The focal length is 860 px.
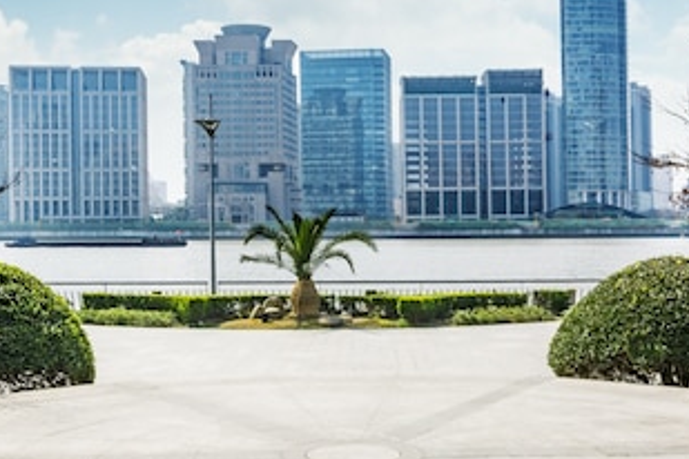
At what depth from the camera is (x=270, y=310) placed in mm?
23901

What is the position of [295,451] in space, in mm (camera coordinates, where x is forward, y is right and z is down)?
(7348, -424, 1893)

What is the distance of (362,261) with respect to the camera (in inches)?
2765

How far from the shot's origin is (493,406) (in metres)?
9.36

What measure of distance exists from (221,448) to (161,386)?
11.6ft

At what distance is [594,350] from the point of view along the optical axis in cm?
1087

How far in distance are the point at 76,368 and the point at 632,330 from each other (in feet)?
22.0

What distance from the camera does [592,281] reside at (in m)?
35.1

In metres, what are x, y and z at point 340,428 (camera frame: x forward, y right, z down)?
(8.25, -0.05, 1.91)

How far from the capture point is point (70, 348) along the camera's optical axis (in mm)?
10069

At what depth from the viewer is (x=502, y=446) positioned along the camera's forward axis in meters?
7.51

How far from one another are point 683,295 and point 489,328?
1013 centimetres

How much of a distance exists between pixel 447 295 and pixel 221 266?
5346cm

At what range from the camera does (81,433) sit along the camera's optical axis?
7.96m

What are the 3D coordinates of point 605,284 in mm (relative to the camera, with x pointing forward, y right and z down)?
(11209, 3341, 701)

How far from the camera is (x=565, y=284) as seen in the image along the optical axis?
31.5 meters

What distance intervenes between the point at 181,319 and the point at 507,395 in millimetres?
15297
